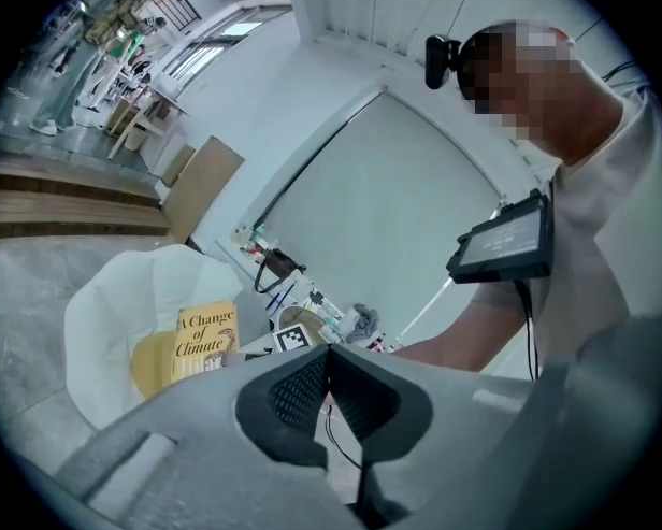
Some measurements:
How far back from the lens is the book located at [203, 339] in meters? Return JSON. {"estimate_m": 0.3}
How long would a straight line from the book located at [203, 339] to the point at [245, 312] be in meters? Return JSON. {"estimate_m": 0.5}
distance camera the point at [272, 284]
I need it in meters. Return JSON. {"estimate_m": 1.3}
So how far away from us is the point at [242, 248] in this picture in meters? Return JSON. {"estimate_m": 1.3}
Quick sanity check: the point at [356, 249] more than 0.9 meters out from the camera? Return JSON. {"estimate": true}
How far is the point at [245, 312] from me, looking through this camera in meters? Return JSON. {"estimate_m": 0.8}
distance camera the point at [342, 262]
I need it in meters. Return JSON. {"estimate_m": 1.4}
I want to know how far the point at [221, 209] is from the camera. I need it in meters. Return JSON. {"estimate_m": 1.3}
